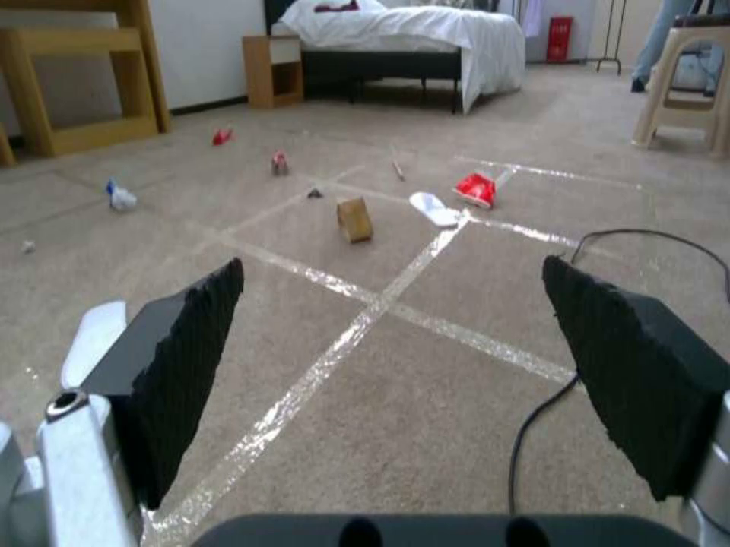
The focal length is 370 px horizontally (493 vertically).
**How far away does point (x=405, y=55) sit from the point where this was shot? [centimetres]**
Roughly 290.9 centimetres.

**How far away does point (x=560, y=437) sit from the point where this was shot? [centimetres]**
Roughly 57.6 centimetres.

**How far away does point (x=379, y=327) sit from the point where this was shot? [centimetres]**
Roughly 80.5 centimetres.

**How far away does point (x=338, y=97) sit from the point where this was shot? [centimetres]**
Roughly 356.1 centimetres.

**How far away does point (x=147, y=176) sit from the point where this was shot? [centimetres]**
Roughly 172.4 centimetres.

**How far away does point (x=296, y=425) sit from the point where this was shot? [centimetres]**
Roughly 60.8 centimetres.

